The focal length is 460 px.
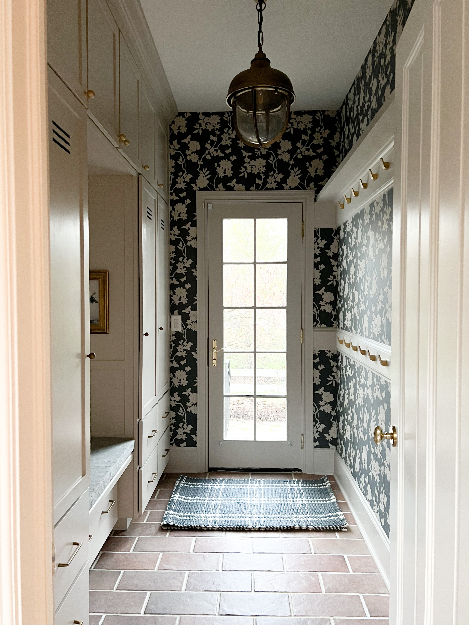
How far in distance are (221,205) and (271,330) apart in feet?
3.54

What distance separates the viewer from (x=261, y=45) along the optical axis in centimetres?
186

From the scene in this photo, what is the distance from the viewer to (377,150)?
2195 mm

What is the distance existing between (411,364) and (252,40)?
227cm

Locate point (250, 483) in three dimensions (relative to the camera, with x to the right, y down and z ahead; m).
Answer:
(0.12, 1.28, 3.46)

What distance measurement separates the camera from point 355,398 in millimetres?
3018

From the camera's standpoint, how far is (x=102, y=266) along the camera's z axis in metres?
2.68

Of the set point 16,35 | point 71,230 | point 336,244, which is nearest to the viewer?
point 16,35

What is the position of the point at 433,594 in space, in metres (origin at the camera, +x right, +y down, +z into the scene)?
(0.39, 0.55, 0.91)

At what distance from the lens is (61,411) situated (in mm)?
1456

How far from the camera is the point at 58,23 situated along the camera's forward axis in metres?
1.41

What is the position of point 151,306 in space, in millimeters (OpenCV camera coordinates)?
(-540, -41, 3031)

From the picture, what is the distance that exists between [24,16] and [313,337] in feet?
10.5

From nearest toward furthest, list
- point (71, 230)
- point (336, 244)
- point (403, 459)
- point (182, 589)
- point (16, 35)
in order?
point (16, 35)
point (403, 459)
point (71, 230)
point (182, 589)
point (336, 244)

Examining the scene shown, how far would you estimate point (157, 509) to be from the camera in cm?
304

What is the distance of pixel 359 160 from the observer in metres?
2.41

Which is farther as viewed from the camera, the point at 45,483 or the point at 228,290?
the point at 228,290

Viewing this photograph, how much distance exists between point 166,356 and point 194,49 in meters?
2.08

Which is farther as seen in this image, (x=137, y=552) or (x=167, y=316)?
(x=167, y=316)

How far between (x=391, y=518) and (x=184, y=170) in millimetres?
3047

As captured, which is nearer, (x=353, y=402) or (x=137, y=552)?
(x=137, y=552)

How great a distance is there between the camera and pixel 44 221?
0.72 metres

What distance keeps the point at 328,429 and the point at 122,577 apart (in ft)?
6.40
